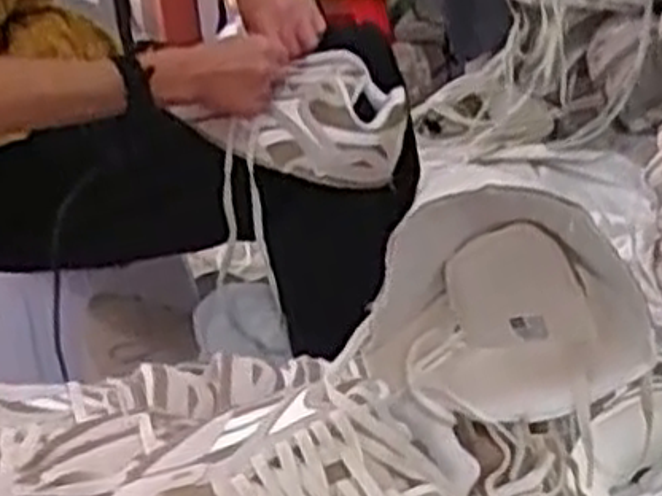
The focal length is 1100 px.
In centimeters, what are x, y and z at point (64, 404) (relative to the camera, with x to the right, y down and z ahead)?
(-15.8, 9.4, 66.7)

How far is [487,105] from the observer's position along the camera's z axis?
71.53 inches

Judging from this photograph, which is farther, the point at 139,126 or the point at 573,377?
the point at 139,126

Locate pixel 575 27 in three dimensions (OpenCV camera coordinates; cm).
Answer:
(38.7, -34.8, 174.9)

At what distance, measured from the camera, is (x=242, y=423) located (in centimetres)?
62.9

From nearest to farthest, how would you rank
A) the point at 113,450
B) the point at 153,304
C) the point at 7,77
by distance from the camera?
the point at 113,450 < the point at 7,77 < the point at 153,304

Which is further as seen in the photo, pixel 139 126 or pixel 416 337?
pixel 139 126

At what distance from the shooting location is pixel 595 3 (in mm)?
1720

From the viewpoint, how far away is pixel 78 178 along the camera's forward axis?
1.028 metres

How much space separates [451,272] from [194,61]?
0.418 meters

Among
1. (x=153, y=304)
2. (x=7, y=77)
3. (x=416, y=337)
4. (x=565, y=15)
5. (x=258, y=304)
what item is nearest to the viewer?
(x=416, y=337)

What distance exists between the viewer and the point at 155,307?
1.320m

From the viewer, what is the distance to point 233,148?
1.072 metres

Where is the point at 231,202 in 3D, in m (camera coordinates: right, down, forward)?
(-0.098, -0.044, 1.121)

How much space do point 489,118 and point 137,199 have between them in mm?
902

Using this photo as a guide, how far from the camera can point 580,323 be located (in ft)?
2.183

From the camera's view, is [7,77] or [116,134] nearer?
[7,77]

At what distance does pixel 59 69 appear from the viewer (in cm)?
93.0

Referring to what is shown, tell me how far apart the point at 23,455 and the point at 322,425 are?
17.3 cm

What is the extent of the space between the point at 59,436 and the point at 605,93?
135.8 centimetres

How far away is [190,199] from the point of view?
1088 millimetres

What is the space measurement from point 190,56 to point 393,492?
0.520 m

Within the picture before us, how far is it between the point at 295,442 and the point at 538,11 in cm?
133.7
